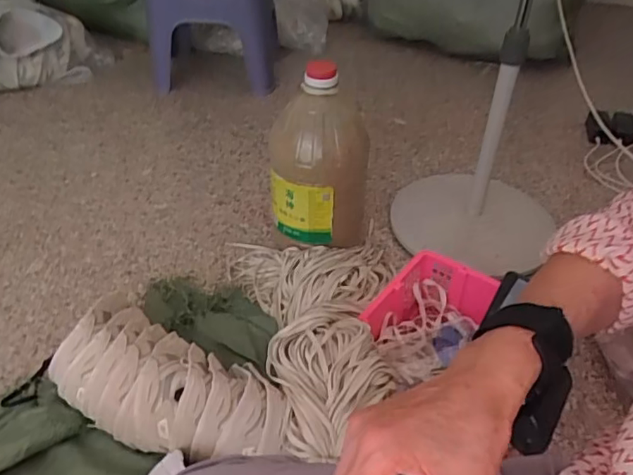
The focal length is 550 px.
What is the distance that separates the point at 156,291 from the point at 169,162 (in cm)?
54.4

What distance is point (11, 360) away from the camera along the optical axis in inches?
38.35

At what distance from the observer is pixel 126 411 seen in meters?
0.793

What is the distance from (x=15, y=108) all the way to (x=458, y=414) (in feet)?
5.174

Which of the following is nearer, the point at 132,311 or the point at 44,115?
the point at 132,311

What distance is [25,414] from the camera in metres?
0.851

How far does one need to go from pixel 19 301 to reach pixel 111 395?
40.8cm

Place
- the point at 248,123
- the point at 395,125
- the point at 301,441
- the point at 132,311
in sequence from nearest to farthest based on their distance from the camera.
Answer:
the point at 301,441 < the point at 132,311 < the point at 248,123 < the point at 395,125

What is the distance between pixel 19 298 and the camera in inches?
42.67

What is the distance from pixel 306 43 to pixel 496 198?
1202 millimetres

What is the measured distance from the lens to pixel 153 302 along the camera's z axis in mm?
1046

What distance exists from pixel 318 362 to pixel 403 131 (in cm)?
150.6

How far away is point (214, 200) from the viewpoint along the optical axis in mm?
1404

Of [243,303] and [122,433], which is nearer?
[122,433]

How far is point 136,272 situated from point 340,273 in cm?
43.6

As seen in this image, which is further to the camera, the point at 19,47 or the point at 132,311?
the point at 19,47

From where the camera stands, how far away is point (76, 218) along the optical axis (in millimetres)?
1311

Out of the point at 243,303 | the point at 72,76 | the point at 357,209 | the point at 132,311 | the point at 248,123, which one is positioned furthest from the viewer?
the point at 248,123

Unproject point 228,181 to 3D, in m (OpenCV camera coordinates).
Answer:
(-0.243, -0.154, 1.496)

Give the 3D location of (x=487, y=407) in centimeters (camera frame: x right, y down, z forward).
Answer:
(9.9, 9.9, 31.7)

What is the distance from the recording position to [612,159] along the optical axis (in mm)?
1879

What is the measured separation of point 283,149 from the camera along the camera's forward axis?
3.737 feet

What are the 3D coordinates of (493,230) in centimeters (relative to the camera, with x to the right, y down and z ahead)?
(47.5, -1.8, 146.8)
